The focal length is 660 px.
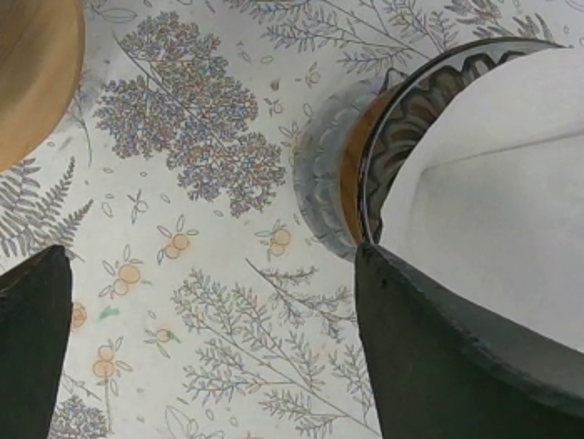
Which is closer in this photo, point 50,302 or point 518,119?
point 50,302

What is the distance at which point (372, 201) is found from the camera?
9.45 inches

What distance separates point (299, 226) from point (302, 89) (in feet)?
0.270

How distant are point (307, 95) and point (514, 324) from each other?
0.304 metres

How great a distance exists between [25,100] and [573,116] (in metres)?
0.193

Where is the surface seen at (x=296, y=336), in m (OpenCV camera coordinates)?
(0.002, 0.071, 0.409)

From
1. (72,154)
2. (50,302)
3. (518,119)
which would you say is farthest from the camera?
(72,154)

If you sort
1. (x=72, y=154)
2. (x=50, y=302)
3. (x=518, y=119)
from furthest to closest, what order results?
(x=72, y=154) → (x=518, y=119) → (x=50, y=302)

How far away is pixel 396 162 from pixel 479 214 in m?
0.035

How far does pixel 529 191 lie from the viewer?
22.7 cm

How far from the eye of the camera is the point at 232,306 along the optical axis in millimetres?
401

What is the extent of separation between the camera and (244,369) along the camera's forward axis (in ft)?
1.336

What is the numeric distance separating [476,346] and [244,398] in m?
0.336

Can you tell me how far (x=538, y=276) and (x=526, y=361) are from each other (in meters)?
0.157

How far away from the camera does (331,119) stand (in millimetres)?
395

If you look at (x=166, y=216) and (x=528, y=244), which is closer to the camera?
(x=528, y=244)

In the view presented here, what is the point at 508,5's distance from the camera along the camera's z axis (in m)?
0.400

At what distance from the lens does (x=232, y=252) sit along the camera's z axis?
397mm

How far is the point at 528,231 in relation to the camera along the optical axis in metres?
0.229

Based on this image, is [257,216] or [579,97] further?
[257,216]

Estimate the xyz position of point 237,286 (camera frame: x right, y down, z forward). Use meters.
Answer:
(-0.034, 0.040, 0.400)

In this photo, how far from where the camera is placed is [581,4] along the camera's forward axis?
1.330 ft

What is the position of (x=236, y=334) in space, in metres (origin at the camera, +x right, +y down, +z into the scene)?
(-0.035, 0.070, 0.404)
